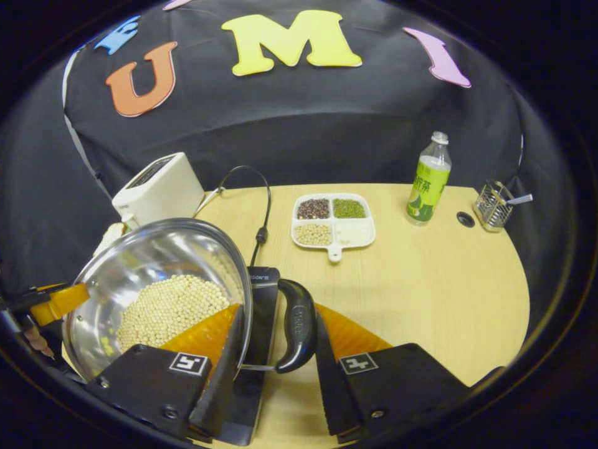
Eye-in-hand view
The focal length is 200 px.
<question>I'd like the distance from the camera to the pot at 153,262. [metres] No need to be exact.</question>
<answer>Roughly 0.21 m.</answer>
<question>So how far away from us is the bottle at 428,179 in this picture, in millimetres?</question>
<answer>297 mm.</answer>
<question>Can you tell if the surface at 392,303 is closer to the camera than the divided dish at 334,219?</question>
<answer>yep</answer>
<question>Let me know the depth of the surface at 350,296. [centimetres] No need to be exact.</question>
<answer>Roughly 28 cm from the viewpoint.</answer>
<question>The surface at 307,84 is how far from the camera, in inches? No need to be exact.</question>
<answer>16 in from the camera.</answer>
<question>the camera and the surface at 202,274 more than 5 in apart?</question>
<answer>yep</answer>
